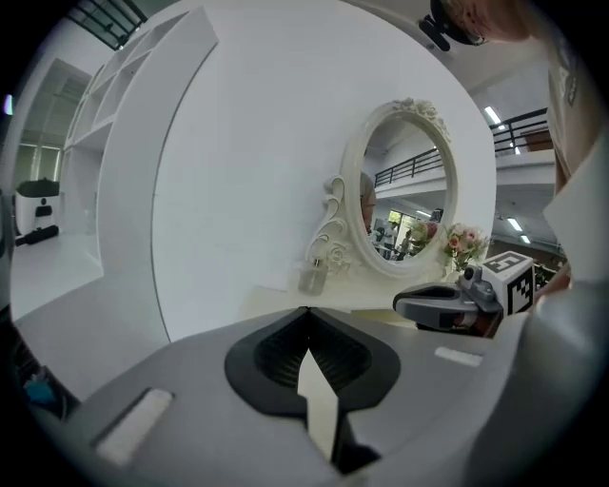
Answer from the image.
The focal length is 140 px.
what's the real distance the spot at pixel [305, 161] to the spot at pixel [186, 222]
Just about 485 mm.
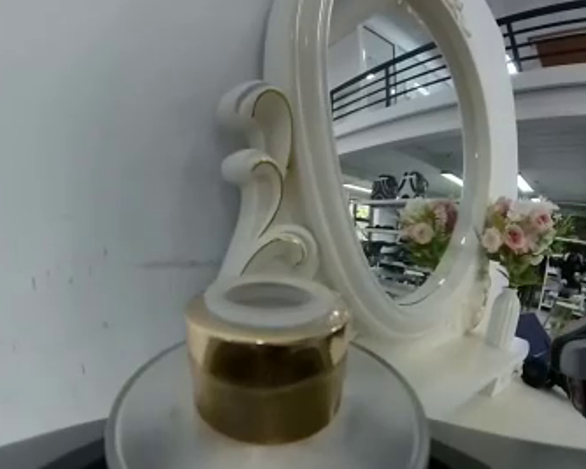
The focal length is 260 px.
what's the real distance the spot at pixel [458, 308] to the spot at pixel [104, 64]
Just about 656 mm.
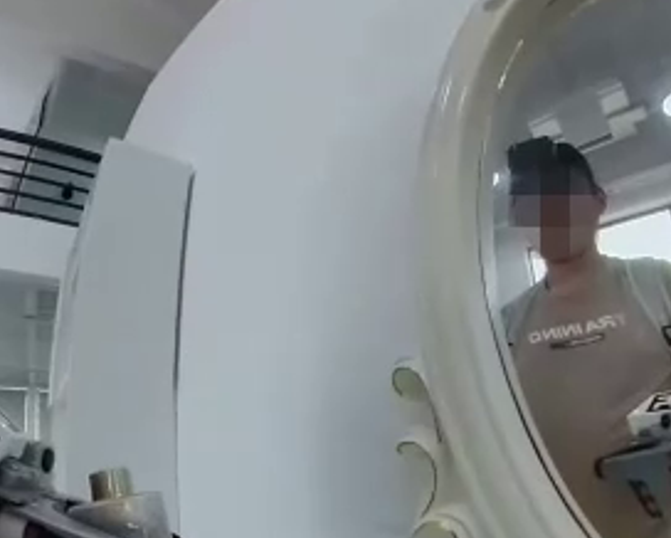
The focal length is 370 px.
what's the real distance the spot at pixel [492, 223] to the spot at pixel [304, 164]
Just about 382 mm.
